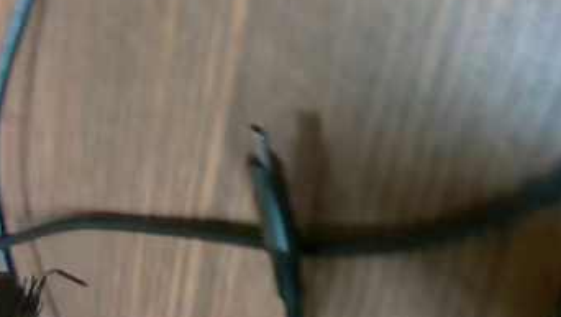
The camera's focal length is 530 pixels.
Operator: distance camera the spot at 291,112
(in mm) Just the number.
Robot: 131
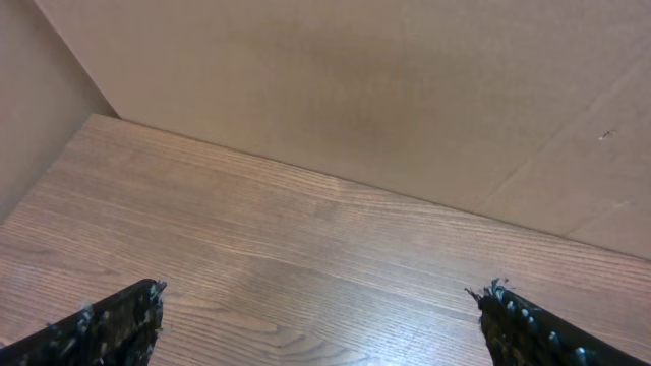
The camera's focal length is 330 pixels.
Operator: distance camera the spot at 98,163
(in mm) Just the number.
Robot: 586
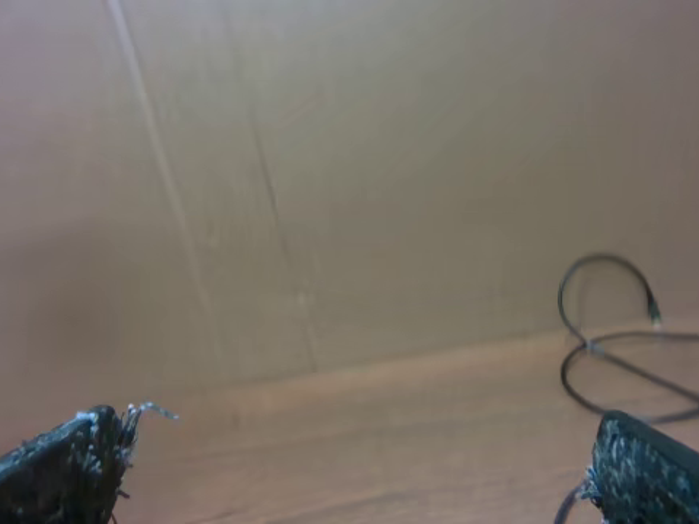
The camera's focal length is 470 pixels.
Operator: distance camera the spot at 229,409
(in mm) Just the number.
Robot: 654
